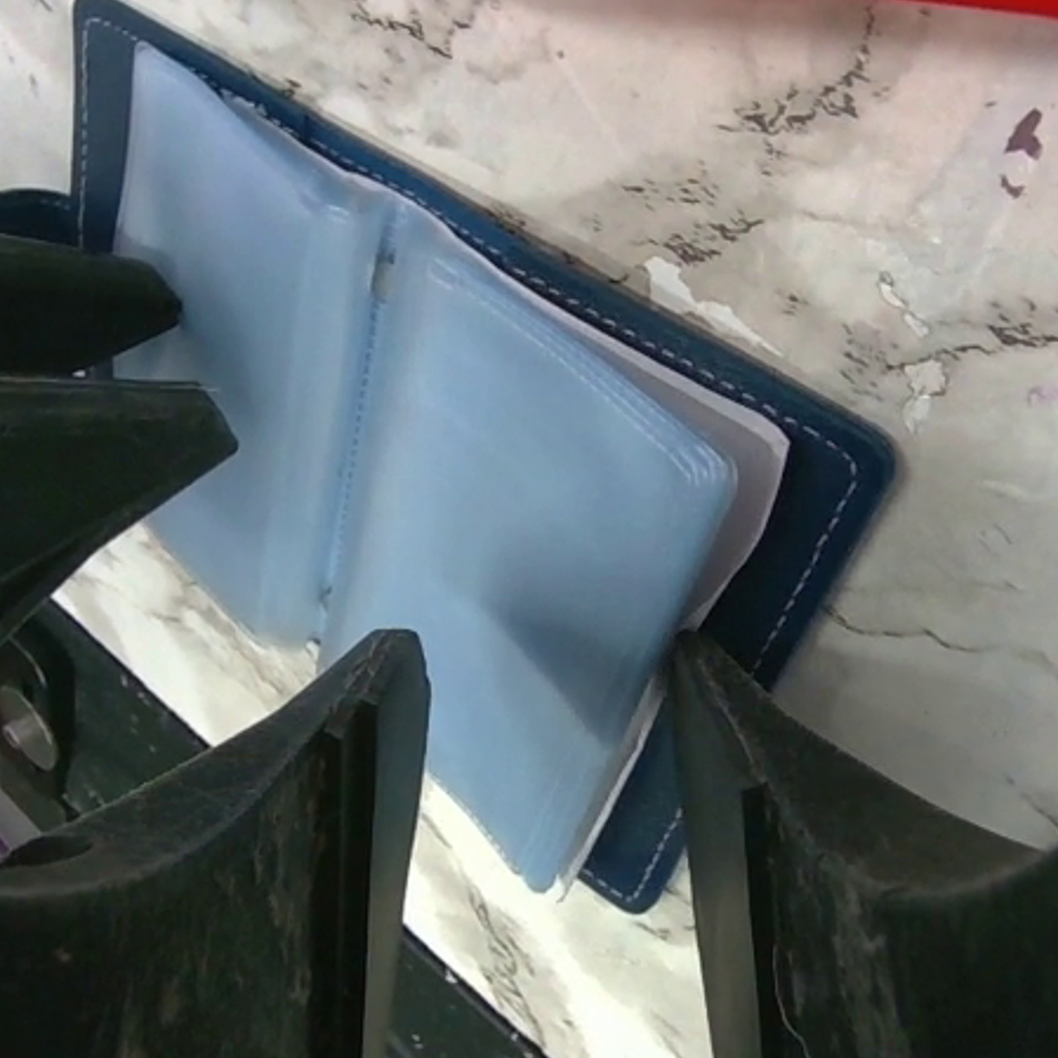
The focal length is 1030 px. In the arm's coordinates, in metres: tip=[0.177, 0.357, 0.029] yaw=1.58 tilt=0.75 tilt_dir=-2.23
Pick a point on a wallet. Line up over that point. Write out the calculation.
Wallet: pixel (481, 488)
Going straight down, the gripper lands at: (562, 641)
Gap right in the picture ≈ -0.016 m
Gap up in the picture ≈ 0.020 m
Picture right, in the arm's axes = (cos(yaw), sin(yaw)) = (cos(1.58), sin(1.58)) = (-0.009, 1.000)
Picture up, in the arm's axes = (-sin(yaw), cos(yaw)) = (-1.000, -0.009)
Move = gap right * picture right + gap up * picture up = -0.016 * (-0.009, 1.000) + 0.020 * (-1.000, -0.009) = (-0.020, -0.016) m
New position = tip + move = (0.177, 0.357) + (-0.020, -0.016) = (0.157, 0.341) m
Length of the move = sqrt((-0.020)^2 + (-0.016)^2) = 0.026 m
Lined up already (within 0.02 m)? 0.026 >= 0.02, so no
